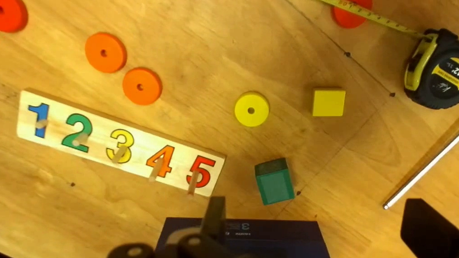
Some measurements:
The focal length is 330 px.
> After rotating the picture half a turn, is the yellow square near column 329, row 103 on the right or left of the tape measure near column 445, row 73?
right
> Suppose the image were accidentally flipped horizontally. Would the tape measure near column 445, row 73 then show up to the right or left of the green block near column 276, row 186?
left
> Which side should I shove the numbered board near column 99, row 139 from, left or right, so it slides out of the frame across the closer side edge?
right
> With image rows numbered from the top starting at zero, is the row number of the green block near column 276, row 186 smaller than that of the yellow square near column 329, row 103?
no
